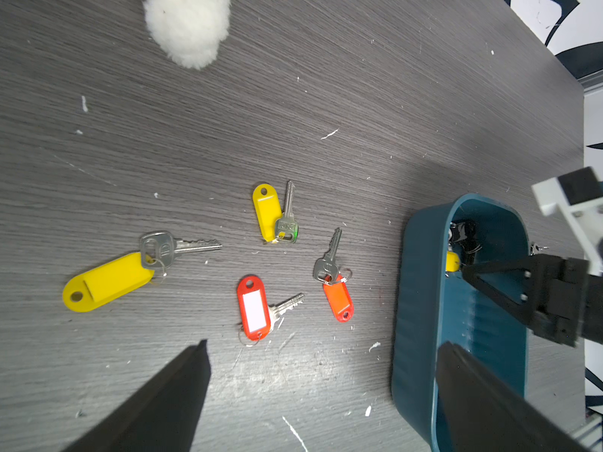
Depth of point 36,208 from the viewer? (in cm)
16.4 centimetres

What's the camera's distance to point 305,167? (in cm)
24.1 centimetres

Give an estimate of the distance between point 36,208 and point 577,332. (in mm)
394 millimetres

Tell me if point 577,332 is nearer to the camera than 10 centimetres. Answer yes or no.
no

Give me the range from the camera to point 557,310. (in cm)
20.1 centimetres

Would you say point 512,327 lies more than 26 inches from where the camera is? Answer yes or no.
no

